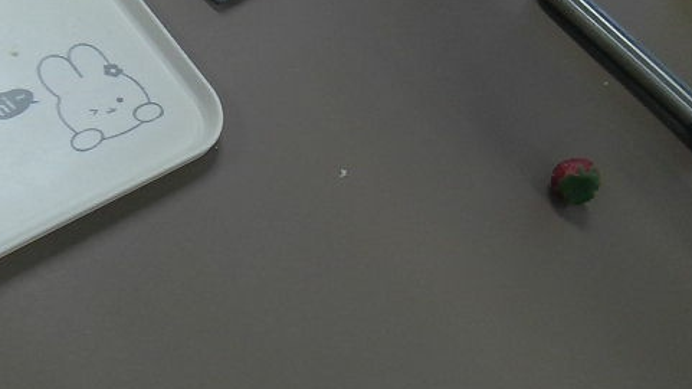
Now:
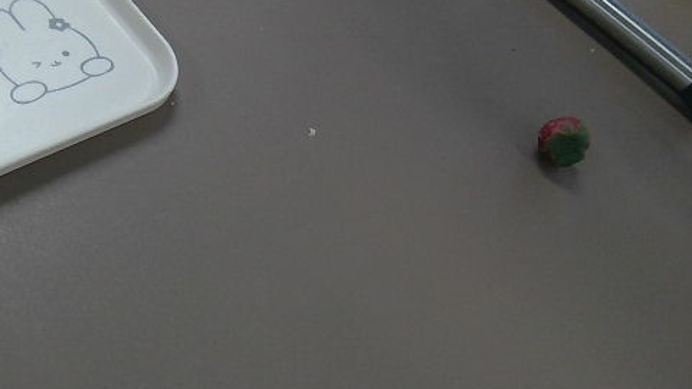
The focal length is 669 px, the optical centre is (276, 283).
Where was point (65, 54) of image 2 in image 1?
[119, 100]
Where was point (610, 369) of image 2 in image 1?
out of view
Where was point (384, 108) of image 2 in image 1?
[410, 149]
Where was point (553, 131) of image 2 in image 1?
[566, 172]
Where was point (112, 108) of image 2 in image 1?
[163, 154]
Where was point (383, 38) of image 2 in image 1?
[410, 76]
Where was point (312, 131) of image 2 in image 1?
[343, 173]
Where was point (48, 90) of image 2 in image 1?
[104, 137]
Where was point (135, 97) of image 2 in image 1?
[184, 142]
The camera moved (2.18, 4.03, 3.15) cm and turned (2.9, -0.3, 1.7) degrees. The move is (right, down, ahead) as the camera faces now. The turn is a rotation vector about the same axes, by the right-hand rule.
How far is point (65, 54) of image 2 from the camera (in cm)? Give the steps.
Match in image 1: (119, 100)
Lens distortion: small
Without the rotation = (119, 100) rotated by (-2.9, 0.3, -1.7) degrees = (120, 141)
Disparity in y = 141 - 54 = 87 px
Pixels from centre = 141 - 283 = -142 px
Depth = (focal length × move down - pixels from centre × move ahead) / disparity = (669 × 4.03 - (-142) × 3.15) / 87 = (2696.07 - (-447.3)) / 87 = 3143.37 / 87 = 36.1 cm
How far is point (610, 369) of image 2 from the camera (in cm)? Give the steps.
Match in image 1: out of view, so can't triangulate
Estimated depth ≈ 38.7 cm
